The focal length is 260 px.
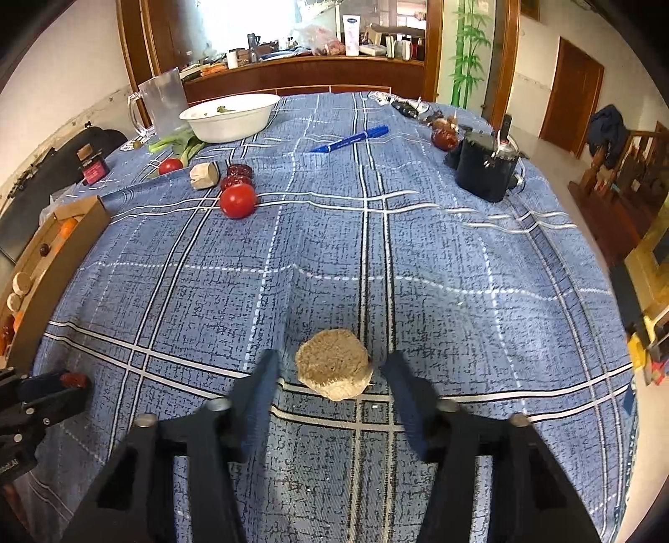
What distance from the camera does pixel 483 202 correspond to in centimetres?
19.9

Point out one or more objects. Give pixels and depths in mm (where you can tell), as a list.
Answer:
- blue pen (351, 140): 275 mm
- black box (485, 171): 181 mm
- date (73, 379)
- round beige chunk (333, 364): 103 mm

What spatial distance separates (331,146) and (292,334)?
0.744 ft

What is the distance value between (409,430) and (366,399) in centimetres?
4.3

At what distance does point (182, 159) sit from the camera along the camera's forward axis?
0.277 m

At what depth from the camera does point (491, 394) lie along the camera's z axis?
106 millimetres

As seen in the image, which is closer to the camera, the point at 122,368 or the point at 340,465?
the point at 340,465

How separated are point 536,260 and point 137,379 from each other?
0.303m

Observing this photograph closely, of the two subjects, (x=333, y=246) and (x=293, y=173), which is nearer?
(x=333, y=246)

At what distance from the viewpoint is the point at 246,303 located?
150 millimetres

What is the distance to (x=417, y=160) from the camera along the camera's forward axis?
0.240 m

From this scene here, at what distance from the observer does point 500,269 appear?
15.4cm

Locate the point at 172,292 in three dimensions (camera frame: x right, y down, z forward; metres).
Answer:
(-0.113, 0.003, 0.158)

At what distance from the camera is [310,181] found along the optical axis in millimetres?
225

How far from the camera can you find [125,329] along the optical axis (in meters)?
0.141

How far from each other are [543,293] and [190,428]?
21.7 centimetres

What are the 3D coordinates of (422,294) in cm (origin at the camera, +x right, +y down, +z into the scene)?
(5.5, 0.4, 14.6)

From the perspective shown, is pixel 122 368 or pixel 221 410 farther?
pixel 122 368
